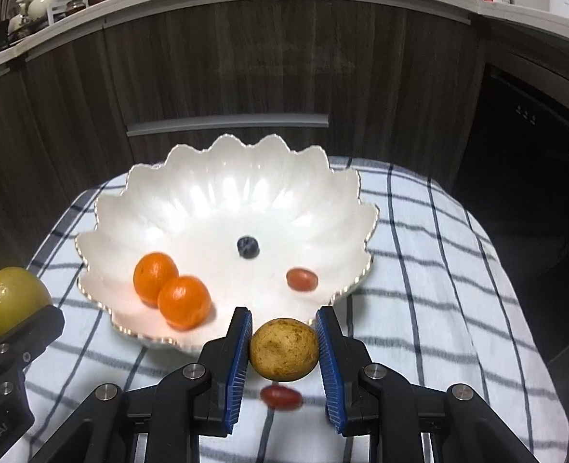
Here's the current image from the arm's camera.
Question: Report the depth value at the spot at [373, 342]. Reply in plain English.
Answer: The camera is separated from the spot at [373, 342] by 9.0 inches.

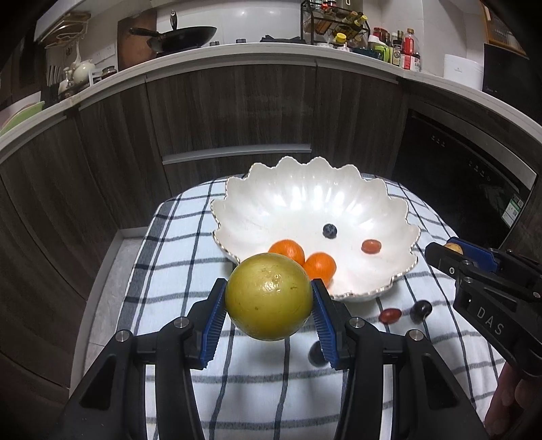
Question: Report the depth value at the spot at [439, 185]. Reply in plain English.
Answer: The camera is separated from the spot at [439, 185] by 20.9 inches.

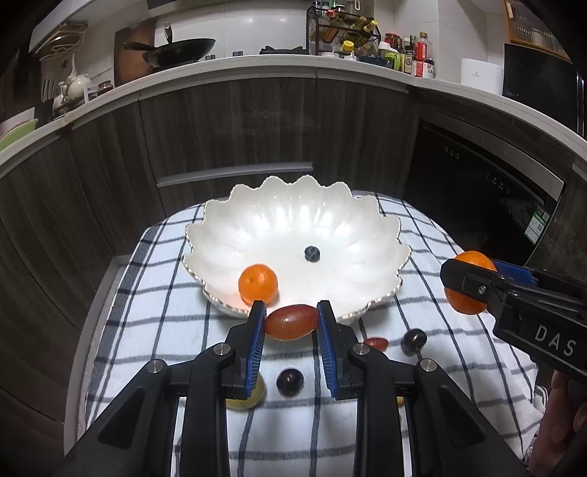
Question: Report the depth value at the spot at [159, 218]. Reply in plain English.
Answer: The camera is separated from the spot at [159, 218] by 31.7 inches.

